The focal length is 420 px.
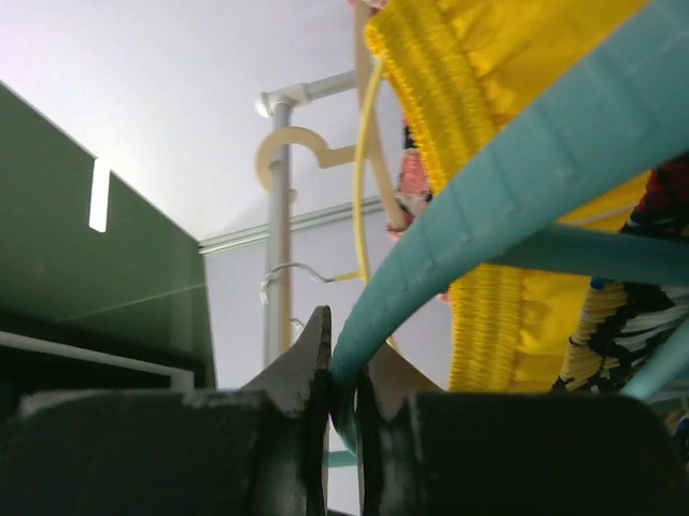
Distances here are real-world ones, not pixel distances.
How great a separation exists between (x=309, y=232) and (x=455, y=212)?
0.957 metres

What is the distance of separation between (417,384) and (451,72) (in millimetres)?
261

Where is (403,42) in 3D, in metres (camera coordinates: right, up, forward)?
(0.037, 0.150, 0.285)

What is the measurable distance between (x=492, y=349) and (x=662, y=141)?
0.290 metres

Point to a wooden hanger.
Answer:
[308, 140]

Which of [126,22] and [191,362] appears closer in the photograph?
[126,22]

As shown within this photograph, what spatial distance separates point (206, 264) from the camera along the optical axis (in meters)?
1.050

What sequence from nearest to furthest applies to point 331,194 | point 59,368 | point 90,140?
point 90,140, point 331,194, point 59,368

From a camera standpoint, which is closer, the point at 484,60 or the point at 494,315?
the point at 484,60

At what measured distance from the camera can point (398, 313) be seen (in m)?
0.074

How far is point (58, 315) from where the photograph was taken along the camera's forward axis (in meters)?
1.731

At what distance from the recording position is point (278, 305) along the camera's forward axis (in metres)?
0.319

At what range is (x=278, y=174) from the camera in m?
0.413

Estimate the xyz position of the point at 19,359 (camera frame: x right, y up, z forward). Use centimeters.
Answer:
(-129.7, -38.3, 164.3)

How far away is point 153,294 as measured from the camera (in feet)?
5.672

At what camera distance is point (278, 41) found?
1.902 feet

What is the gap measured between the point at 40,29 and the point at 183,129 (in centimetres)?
22.3

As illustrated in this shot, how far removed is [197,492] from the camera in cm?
3.0
